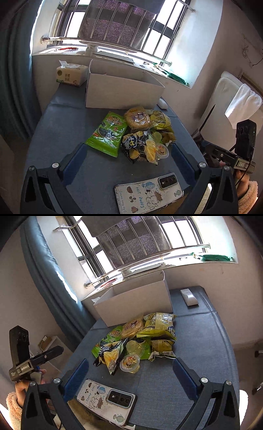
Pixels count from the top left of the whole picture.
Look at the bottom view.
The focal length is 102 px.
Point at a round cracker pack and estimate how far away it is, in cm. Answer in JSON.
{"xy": [133, 326], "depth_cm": 29.7}
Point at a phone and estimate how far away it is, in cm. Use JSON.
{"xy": [107, 400], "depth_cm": 17.7}
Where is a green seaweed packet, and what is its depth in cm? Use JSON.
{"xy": [113, 335], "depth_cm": 35.4}
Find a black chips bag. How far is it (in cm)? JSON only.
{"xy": [111, 356], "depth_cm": 22.3}
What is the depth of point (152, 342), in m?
0.22
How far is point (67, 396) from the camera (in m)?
0.06
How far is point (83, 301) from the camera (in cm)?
77.6
